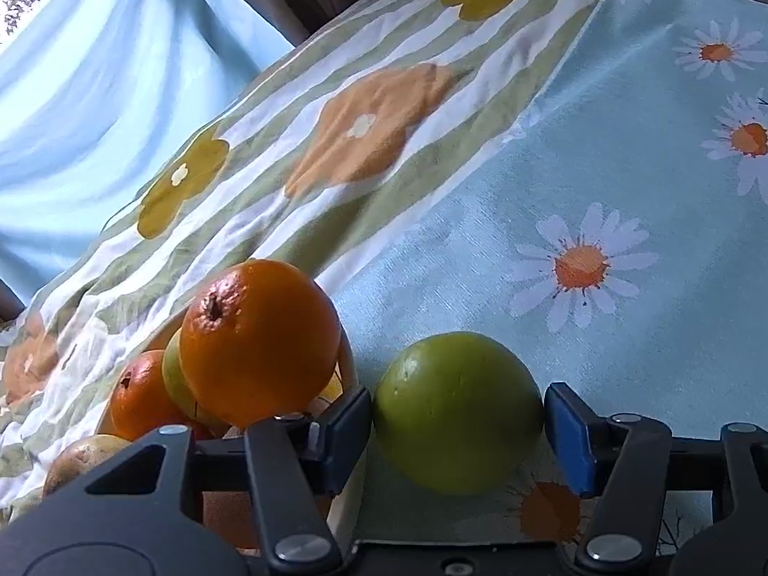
### Which way does the striped flowered cloth near (360, 127) need to move relative to the camera to reach the green apple, farther or closer?
closer

### Please say whether the green apple appears left or right of the orange near (259, 342) in the photo.
right

### Going by the picture alone, is the green apple up or down from the striped flowered cloth near (360, 127)? One word.
down

